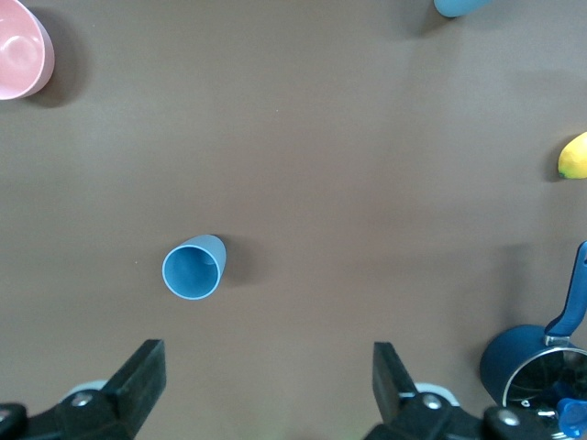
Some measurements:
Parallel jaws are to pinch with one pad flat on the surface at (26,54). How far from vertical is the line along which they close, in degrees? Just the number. 2
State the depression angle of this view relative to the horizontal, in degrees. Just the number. 78
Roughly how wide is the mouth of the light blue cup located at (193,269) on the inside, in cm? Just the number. 6.8
